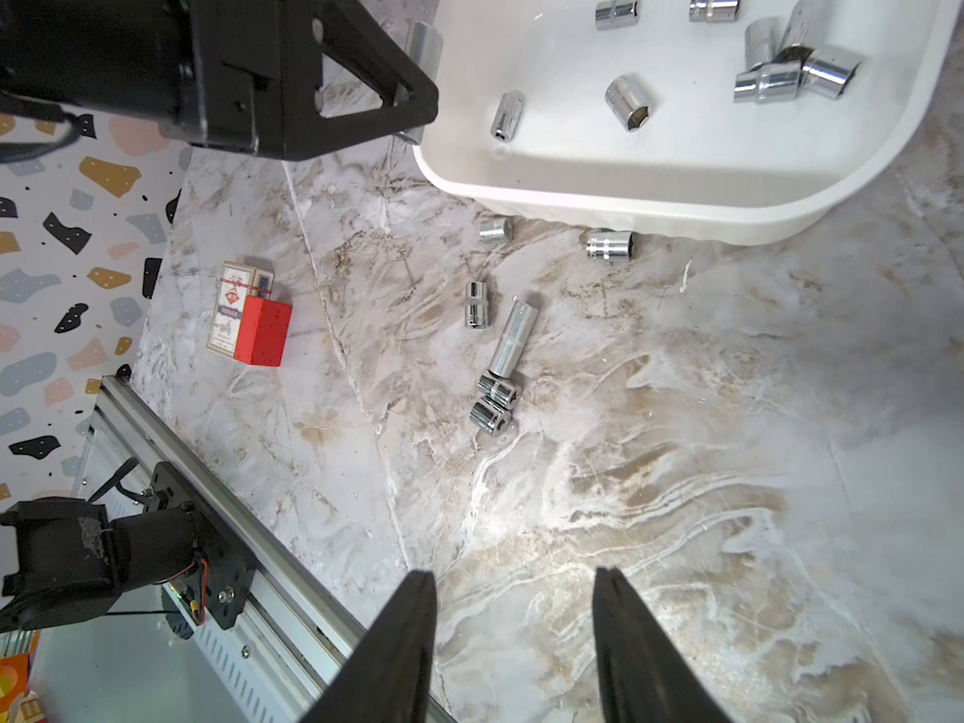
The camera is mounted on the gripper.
> my fingertips and the red block at x=262, y=331, less than 62 cm apart?
[1] Yes
[2] No
[1]
